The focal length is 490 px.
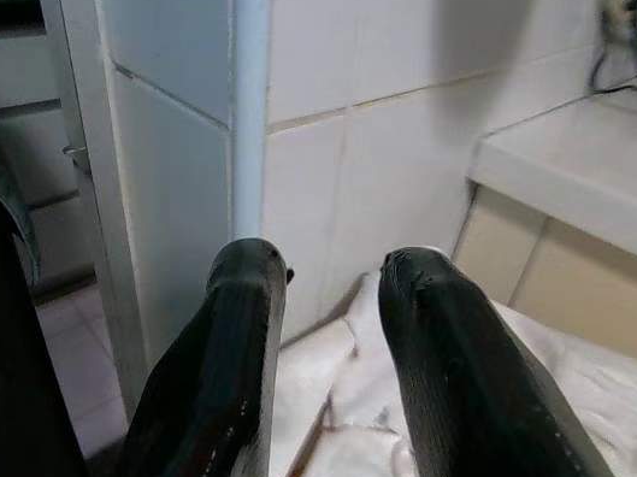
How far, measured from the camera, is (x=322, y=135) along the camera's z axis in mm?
242

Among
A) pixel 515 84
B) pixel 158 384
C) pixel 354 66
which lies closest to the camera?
pixel 158 384

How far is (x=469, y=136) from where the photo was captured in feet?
1.13

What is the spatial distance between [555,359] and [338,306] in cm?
13.9

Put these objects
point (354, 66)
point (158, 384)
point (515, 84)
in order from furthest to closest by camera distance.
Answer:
point (515, 84) → point (354, 66) → point (158, 384)

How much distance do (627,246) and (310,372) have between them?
243mm

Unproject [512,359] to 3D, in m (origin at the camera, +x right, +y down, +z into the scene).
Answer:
(0.024, 0.015, 0.063)

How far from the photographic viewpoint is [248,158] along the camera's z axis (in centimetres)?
22.6

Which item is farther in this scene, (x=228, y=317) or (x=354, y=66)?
(x=354, y=66)

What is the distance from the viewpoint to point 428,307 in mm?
75

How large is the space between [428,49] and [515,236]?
213 mm

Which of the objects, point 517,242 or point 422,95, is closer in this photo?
point 422,95

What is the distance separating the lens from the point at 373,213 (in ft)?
1.02

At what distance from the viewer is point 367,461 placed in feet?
0.90

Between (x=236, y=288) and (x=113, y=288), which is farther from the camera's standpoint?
(x=113, y=288)

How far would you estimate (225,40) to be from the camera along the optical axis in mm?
198

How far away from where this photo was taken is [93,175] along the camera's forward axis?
0.36 metres

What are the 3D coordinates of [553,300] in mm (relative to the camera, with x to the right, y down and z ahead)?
(194, 51, 413)

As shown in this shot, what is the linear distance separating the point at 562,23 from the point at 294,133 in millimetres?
256

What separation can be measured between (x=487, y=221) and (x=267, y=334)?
39.3 centimetres

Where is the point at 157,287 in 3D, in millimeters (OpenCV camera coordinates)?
(-130, 39, 386)

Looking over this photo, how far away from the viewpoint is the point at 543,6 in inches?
12.88

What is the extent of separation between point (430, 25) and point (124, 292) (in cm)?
33.4
